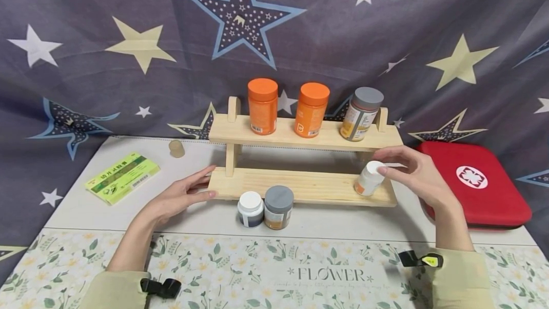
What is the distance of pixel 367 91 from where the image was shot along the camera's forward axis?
0.430 meters

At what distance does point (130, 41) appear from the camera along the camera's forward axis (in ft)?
1.539

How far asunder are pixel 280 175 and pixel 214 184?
13.9cm

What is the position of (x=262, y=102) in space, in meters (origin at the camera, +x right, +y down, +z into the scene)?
(-0.021, -0.100, 0.440)

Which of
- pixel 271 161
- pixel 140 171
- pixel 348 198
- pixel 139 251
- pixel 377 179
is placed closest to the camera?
pixel 139 251

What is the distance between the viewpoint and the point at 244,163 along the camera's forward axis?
0.636 meters

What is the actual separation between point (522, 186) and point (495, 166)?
7.5 cm

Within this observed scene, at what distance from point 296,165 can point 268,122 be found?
0.645 feet

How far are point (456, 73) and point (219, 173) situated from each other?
525mm

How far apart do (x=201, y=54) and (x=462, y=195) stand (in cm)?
63.2

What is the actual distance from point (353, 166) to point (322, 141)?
0.578 ft

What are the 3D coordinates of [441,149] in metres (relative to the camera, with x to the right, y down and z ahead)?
(0.426, -0.015, 0.608)

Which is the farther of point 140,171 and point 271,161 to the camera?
point 271,161

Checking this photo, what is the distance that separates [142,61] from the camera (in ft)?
1.656

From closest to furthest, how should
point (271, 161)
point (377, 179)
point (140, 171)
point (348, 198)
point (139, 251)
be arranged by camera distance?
1. point (139, 251)
2. point (377, 179)
3. point (348, 198)
4. point (140, 171)
5. point (271, 161)

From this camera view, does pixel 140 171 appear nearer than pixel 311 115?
No

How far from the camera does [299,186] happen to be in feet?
1.690

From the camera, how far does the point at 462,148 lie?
607 millimetres

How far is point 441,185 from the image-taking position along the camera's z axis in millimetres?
389

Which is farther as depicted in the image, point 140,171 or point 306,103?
point 140,171

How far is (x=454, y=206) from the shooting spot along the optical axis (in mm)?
375

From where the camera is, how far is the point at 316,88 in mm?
434

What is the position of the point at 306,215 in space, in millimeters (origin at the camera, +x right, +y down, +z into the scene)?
(69, 147, 526)
